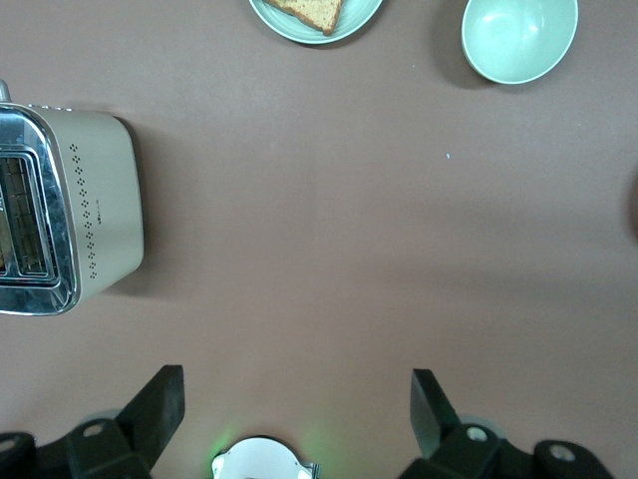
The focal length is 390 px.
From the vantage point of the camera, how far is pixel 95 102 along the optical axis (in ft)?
1.890

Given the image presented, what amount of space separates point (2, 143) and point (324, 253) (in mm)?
420

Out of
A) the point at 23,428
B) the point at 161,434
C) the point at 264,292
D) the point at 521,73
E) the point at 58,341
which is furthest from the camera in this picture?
the point at 23,428

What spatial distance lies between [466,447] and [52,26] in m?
0.722

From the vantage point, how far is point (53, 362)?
70.1 cm

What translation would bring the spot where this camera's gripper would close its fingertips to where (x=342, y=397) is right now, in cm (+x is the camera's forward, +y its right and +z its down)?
(51.2, 4.6, 20.7)

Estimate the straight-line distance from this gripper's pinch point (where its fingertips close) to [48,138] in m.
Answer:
0.424

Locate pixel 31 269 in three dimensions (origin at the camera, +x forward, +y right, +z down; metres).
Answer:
(0.463, -0.352, 0.032)

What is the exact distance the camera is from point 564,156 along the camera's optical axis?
54.8cm

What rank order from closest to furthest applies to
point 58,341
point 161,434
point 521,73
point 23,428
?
1. point 161,434
2. point 521,73
3. point 58,341
4. point 23,428

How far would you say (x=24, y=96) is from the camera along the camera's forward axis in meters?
0.581

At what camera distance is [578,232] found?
574mm

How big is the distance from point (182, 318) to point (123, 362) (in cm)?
15.1

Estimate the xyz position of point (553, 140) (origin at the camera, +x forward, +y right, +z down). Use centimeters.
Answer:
(54.3, 32.8, -14.7)

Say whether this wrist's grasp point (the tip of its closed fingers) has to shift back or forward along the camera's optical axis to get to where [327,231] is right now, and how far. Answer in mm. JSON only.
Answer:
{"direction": "forward", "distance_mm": 436}

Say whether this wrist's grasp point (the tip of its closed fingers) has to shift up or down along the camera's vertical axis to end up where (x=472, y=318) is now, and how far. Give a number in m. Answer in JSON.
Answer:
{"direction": "down", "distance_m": 0.059}

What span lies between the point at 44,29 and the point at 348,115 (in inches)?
17.96

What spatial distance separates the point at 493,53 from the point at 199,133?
425 millimetres

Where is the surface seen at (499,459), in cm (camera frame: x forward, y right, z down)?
(9.8, 4.5, 5.5)

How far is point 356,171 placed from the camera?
57.4 centimetres

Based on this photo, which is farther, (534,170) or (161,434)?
(534,170)

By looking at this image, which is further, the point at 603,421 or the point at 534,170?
the point at 603,421

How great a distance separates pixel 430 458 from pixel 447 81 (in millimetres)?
544

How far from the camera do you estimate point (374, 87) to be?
0.543 meters

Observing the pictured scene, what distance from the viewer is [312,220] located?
59.7cm

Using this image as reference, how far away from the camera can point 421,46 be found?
525 mm
